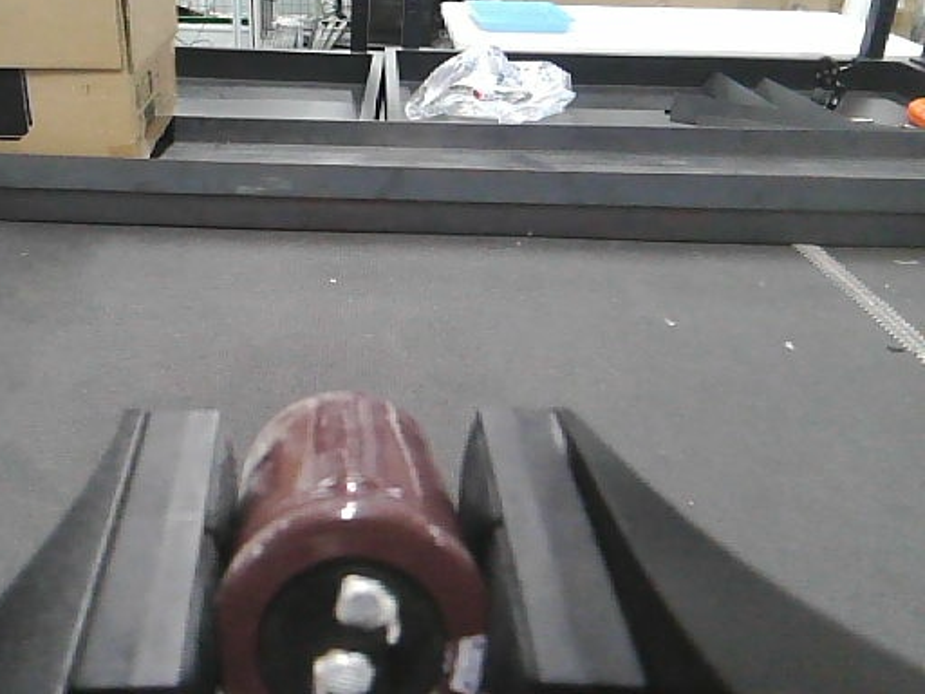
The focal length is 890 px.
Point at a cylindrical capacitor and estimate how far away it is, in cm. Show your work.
Location: (353, 586)
Edge pixels: (237, 543), (461, 543)
Size in pixels = 461 - 237 = 224 px
Real size ~ 2.2 cm
Distance = focal length * real size / size in pixels = 890 * 2.2 / 224 = 8.7 cm
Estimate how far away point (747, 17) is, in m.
2.196
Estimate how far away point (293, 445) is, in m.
0.105
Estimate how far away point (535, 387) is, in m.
0.680
